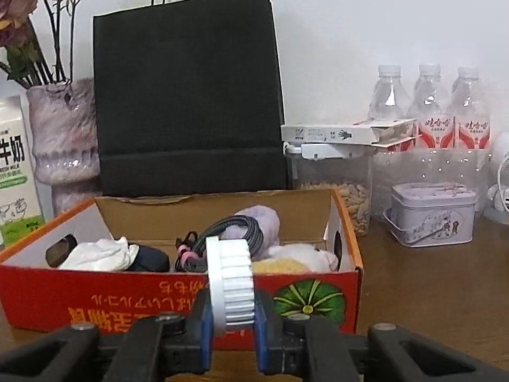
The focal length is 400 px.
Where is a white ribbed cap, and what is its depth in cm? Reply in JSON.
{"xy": [228, 278], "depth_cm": 12.9}
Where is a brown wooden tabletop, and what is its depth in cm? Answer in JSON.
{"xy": [471, 316], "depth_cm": 29.7}
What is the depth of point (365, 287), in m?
0.377
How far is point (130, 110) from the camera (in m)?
0.506
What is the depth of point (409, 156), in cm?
51.2
